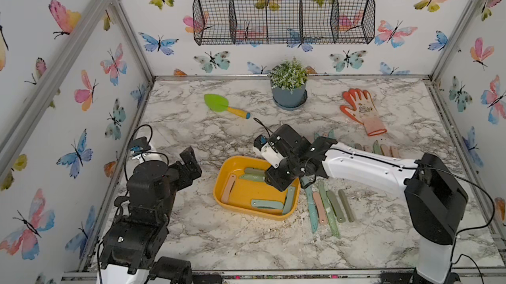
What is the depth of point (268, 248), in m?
0.825
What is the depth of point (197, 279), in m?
0.762
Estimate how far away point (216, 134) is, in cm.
105.8
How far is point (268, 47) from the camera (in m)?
1.184
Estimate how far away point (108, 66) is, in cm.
100.5
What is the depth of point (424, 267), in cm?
62.5
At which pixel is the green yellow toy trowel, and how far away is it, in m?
(217, 103), 1.159 m
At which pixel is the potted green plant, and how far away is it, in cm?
(288, 79), 101.0 cm
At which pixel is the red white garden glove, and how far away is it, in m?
(361, 106), 1.113 m
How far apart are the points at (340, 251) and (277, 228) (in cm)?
18.3
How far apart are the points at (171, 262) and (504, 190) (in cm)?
94.0
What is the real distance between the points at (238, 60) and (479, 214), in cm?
97.9
